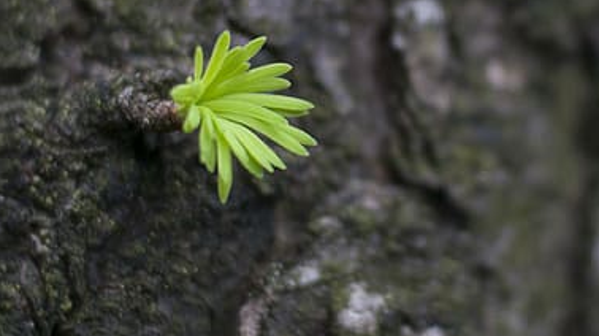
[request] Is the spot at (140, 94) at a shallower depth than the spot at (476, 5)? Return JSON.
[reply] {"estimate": true}
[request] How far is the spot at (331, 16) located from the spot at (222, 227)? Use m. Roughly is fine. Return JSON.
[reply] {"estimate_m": 0.04}
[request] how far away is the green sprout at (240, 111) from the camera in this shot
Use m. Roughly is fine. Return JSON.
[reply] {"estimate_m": 0.18}
